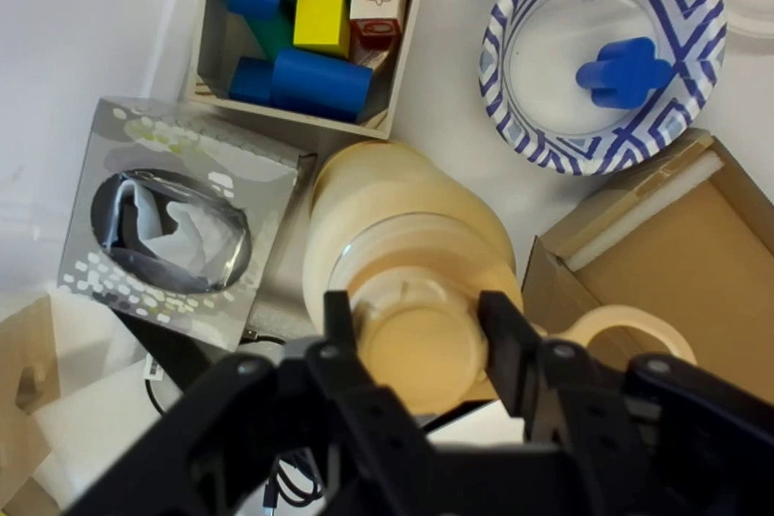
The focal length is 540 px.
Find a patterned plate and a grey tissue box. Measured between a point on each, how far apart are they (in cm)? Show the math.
Patterned plate: at (497, 95), depth ~ 36.0 cm
Grey tissue box: at (270, 172), depth ~ 29.0 cm
Offset in the image plane ~ 15.9 cm
Depth offset = 36.0 - 29.0 = 7.0 cm
Distance = sqrt(offset in the image plane**2 + depth offset**2) = sqrt(15.9**2 + 7.0**2) = 17.4 cm
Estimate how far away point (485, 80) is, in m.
0.358
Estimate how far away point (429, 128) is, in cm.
40.7
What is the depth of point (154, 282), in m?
0.309
